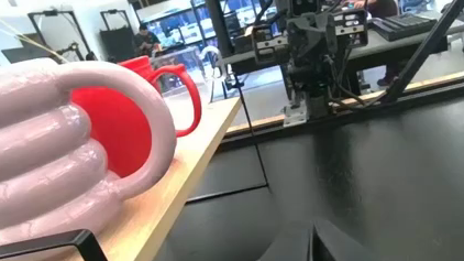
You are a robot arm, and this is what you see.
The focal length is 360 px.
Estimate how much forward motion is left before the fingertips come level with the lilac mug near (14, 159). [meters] 0.080
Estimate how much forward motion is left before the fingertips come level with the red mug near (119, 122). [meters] 0.155
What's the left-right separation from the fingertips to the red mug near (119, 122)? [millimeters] left 125
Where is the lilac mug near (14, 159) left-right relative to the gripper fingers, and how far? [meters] left 0.149
